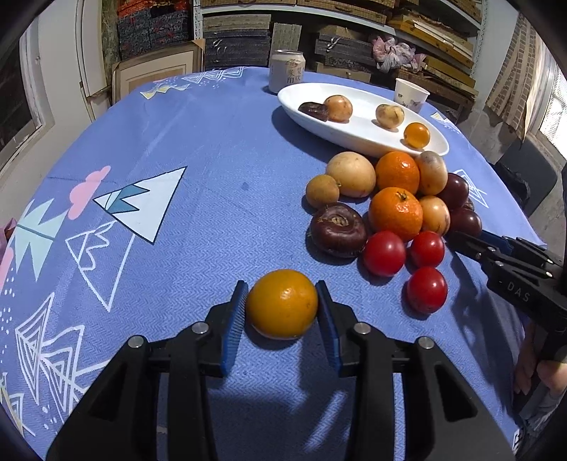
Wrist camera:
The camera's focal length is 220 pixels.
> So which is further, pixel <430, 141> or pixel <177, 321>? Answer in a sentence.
It would be pixel <430, 141>.
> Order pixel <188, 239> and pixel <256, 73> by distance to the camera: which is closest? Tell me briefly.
Going with pixel <188, 239>.
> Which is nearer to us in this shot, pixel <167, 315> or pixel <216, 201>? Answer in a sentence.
Pixel <167, 315> is nearer the lens.
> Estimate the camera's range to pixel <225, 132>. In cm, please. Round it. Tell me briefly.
Close to 25 cm.
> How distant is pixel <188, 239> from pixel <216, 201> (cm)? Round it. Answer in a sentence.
It comes to 4 cm.
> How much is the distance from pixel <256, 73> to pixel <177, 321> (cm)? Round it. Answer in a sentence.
They're about 52 cm apart.
